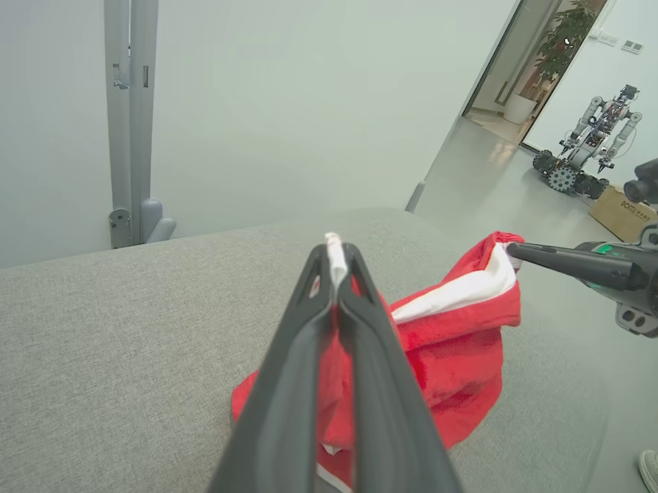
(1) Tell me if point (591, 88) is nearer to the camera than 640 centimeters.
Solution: yes
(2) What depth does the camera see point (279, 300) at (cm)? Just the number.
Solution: 37.0
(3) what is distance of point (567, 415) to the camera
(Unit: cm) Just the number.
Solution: 38.9
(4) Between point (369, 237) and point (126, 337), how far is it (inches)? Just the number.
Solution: 14.3
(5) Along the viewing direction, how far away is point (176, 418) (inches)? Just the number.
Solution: 9.7
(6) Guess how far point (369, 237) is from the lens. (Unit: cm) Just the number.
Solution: 54.1
